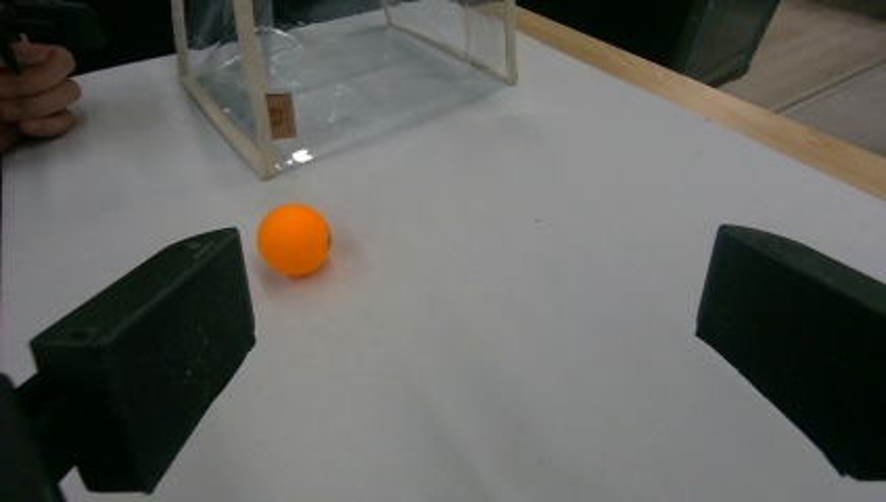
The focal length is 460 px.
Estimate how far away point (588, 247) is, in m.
0.28
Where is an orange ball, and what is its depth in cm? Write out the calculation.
Location: (293, 229)
Edges: (293, 203), (293, 275)
Size in the image = 275 − 203 = 72 px
Actual size ≈ 3.9 cm
Depth = focal length × actual size ÷ size in the image = 460 × 3.9 ÷ 72 = 24.9 cm
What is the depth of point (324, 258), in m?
0.26
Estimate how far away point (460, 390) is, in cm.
21.2
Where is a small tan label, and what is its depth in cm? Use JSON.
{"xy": [281, 109], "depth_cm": 31.2}
